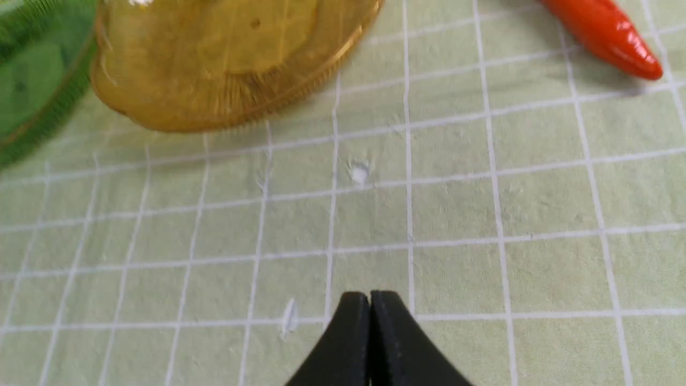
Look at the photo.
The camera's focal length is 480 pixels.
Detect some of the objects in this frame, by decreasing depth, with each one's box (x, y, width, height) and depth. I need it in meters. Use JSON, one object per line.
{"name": "green bowl", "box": [0, 0, 97, 168], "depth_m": 0.472}
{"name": "amber glass bowl", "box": [91, 0, 293, 132], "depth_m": 0.395}
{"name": "red chili pepper", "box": [542, 0, 121, 80], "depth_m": 0.267}

